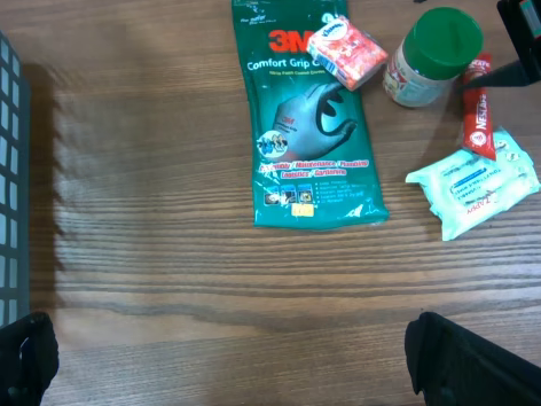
[request] Would the left arm have the shorter reach to the jar, if arms stood at the photo's left and right edges?
[reply] no
[request] If the camera panned left, would the jar's distance from the centre of the view grow?
[reply] yes
